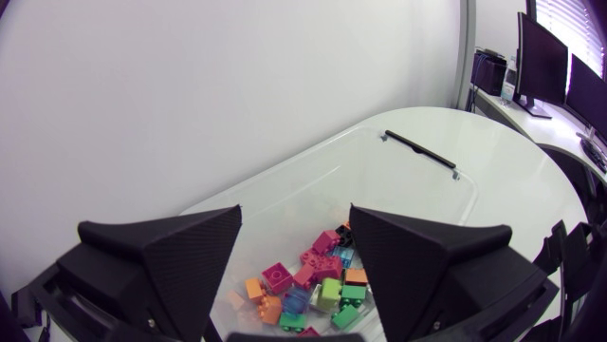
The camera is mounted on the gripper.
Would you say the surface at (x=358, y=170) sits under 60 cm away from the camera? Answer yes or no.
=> Yes
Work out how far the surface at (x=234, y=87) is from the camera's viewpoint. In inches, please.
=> About 16.1 in
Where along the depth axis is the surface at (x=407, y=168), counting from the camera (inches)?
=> About 9.8 in
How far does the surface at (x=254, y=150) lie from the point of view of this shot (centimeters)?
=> About 49.5 cm
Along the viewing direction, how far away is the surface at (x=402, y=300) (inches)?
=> About 2.3 in
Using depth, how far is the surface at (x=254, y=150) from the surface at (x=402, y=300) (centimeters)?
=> About 46.0 cm
